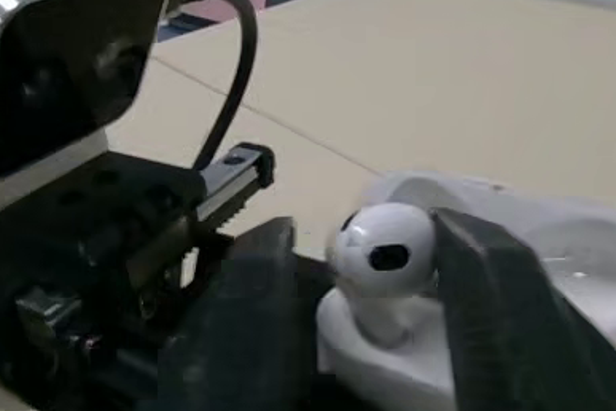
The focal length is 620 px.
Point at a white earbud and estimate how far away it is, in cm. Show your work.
Pixel: (382, 249)
Edges: (331, 246), (424, 288)
Apparent size = sqrt((424 - 331)**2 + (288 - 246)**2) = 102 px
Physical size ~ 1.5 cm
Distance from the camera = focal length * physical size / apparent size = 620 * 1.5 / 102 = 9.1 cm
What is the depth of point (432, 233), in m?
0.092
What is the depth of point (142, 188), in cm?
13.6
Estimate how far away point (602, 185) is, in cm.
37.4
